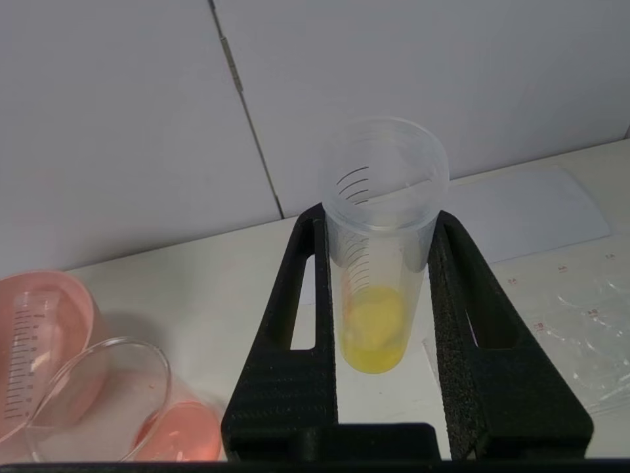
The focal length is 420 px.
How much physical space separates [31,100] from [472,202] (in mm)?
395

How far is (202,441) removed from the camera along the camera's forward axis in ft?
1.071

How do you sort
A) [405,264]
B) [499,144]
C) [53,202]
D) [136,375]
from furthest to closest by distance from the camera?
[499,144] > [53,202] > [136,375] > [405,264]

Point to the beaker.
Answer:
[104,401]

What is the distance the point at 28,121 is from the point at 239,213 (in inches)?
7.59

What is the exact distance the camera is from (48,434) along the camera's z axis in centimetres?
26.3

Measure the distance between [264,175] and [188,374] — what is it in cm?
19.3

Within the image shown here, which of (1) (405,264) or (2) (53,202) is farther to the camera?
(2) (53,202)

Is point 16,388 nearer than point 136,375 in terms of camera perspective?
No

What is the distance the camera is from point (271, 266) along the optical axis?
425 millimetres

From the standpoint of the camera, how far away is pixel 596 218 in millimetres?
386

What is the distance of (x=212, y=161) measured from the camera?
399mm

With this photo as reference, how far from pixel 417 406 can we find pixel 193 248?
27.6cm

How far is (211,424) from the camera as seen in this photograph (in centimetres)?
33.2

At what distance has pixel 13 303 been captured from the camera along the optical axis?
1.247 ft

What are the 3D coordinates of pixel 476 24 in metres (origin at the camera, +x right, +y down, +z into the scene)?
(0.133, -0.174, 0.336)

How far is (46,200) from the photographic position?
403 mm

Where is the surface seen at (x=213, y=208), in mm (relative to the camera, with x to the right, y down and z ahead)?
(-103, -29, 441)
